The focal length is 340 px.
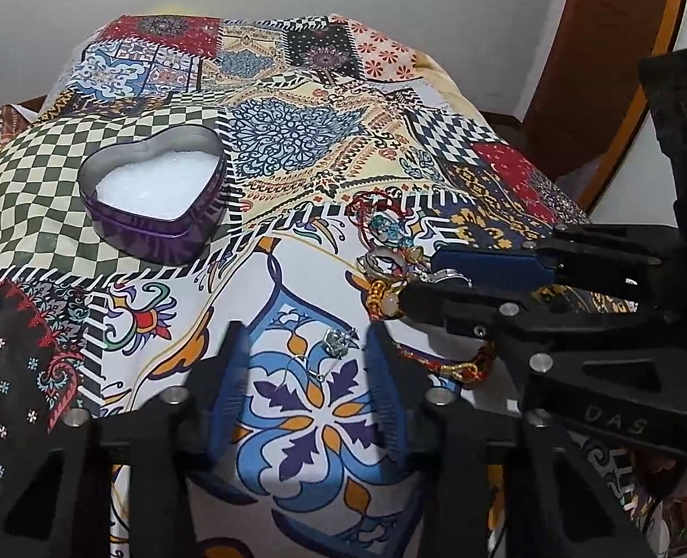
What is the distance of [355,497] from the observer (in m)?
0.088

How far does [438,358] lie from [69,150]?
0.966 feet

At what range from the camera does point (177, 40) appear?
0.457m

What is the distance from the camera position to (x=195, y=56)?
18.36 inches

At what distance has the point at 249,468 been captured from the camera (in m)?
0.091

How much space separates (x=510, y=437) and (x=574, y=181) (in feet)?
5.617

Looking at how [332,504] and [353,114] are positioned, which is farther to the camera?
[353,114]

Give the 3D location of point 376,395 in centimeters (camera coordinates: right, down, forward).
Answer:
(1.1, 3.7, 10.5)

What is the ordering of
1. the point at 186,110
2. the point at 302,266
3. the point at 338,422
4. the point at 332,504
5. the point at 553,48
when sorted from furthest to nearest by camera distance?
the point at 553,48 > the point at 186,110 > the point at 302,266 > the point at 338,422 > the point at 332,504

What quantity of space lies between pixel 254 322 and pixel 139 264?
94 millimetres

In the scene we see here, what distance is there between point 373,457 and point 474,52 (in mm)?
2001

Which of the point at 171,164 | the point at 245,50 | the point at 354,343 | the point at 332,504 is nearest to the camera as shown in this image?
the point at 332,504

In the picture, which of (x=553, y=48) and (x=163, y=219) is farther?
(x=553, y=48)

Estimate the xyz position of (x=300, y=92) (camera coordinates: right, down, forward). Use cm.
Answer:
(-4.5, -20.4, 33.4)

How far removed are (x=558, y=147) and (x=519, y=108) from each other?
1.640ft

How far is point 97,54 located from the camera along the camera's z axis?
331 mm

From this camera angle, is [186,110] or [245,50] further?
[245,50]

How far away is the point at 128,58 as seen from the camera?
14.71 inches

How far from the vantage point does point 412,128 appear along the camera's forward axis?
0.952 ft

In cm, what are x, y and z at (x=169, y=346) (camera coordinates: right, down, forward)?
(-7.4, 3.0, 13.2)

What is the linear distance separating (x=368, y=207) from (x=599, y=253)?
0.413 ft

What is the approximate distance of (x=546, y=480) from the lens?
5.4 cm

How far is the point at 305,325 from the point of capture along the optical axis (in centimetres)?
13.6
